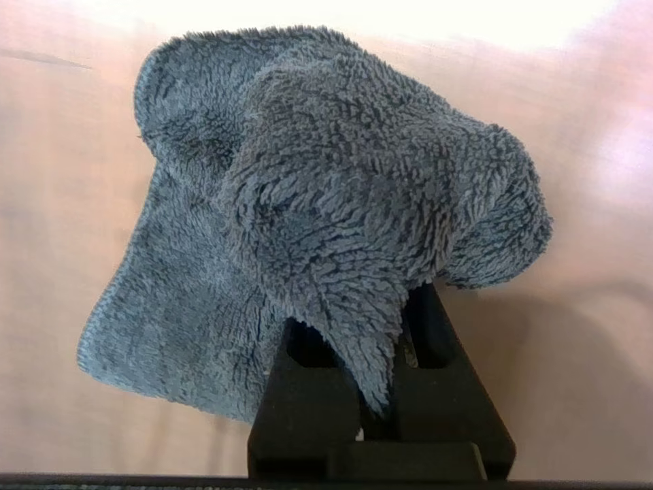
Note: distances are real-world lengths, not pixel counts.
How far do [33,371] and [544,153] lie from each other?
8.48 inches

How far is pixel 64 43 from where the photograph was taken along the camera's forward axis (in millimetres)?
136

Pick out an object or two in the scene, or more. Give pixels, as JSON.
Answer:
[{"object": "fluffy cloth", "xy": [319, 190]}]

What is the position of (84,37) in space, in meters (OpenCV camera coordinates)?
(-0.075, -0.064, 0.134)

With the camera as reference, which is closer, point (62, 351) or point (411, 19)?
point (411, 19)

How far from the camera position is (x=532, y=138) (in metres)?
0.134

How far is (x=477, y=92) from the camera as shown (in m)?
0.130

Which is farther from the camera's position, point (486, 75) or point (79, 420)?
point (79, 420)

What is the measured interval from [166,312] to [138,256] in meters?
0.020

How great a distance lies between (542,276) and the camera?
0.150 metres

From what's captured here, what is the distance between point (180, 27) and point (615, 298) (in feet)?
0.547

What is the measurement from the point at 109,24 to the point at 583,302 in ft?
0.586

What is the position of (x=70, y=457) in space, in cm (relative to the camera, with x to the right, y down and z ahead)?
(-12.2, 10.1, 20.4)

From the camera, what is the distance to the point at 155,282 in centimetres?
14.2

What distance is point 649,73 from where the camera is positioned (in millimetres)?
125

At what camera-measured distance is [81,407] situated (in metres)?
0.190

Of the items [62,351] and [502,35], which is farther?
[62,351]

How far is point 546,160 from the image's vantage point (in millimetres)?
136
